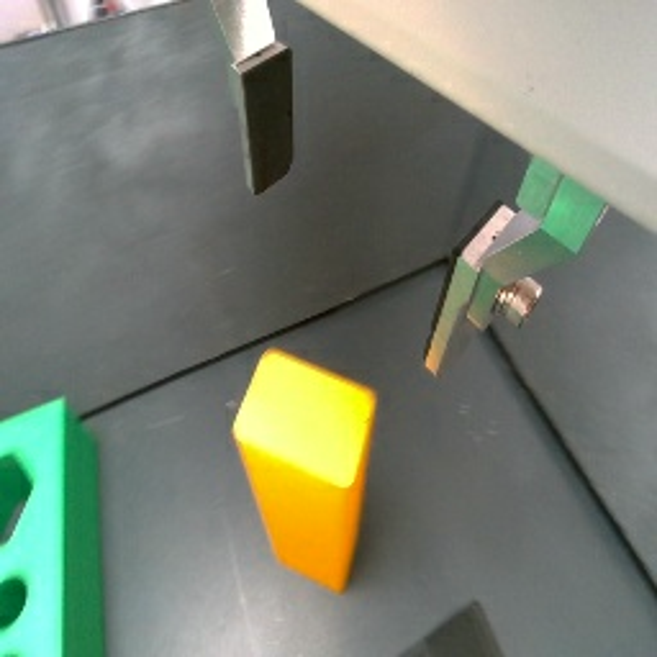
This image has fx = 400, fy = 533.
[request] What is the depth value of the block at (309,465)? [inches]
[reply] 5.9 inches
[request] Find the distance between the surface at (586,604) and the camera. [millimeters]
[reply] 260 millimeters
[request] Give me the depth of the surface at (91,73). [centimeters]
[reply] 29.2 centimeters
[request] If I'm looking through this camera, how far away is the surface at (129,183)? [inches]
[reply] 12.1 inches
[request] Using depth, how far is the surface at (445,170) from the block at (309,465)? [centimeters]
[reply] 29.0 centimeters
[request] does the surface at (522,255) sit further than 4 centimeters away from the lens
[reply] yes
